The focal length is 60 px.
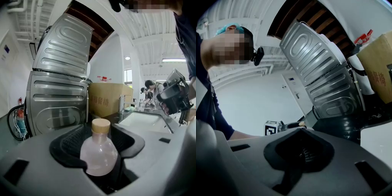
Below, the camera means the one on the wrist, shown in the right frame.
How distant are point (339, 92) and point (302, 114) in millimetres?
2049

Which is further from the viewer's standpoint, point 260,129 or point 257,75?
point 257,75

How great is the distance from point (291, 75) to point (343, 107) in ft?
8.71

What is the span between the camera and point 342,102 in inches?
17.23

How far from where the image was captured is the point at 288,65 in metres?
2.45

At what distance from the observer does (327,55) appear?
0.39 m

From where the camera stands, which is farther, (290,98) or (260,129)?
(290,98)

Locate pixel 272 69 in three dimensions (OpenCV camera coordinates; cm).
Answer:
(-92.7, -121.1, 230.4)

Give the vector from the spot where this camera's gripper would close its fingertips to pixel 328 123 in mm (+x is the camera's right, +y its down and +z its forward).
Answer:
(206, 104, 198)

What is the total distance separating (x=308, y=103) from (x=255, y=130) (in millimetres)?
2347

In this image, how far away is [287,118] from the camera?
198.1 cm

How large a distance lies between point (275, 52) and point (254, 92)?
1.49 metres

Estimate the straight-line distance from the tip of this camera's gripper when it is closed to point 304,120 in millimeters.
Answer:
2373

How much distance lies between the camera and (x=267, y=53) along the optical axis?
5.176 feet

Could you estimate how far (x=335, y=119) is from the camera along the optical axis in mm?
289

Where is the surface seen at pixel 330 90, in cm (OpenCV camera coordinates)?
(34.9, -7.8, 49.2)

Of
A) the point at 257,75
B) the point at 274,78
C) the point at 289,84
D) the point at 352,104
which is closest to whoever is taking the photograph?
the point at 352,104

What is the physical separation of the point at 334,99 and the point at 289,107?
70.47 inches

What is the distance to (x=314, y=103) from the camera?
0.69m

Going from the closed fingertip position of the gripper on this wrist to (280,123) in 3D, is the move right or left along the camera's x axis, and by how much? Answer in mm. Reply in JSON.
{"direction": "left", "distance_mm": 77}

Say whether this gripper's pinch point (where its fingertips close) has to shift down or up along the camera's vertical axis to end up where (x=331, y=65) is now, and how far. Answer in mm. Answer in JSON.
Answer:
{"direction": "up", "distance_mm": 348}

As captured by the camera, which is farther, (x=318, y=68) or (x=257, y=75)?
(x=257, y=75)

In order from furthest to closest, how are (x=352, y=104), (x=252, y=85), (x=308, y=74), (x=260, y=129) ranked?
(x=252, y=85)
(x=260, y=129)
(x=308, y=74)
(x=352, y=104)

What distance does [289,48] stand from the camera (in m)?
0.64

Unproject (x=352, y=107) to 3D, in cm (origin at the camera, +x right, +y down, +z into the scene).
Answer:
(53.0, 8.3, 37.1)

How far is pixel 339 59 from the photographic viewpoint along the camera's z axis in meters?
0.34

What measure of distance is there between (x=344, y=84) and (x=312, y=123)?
2.36 m
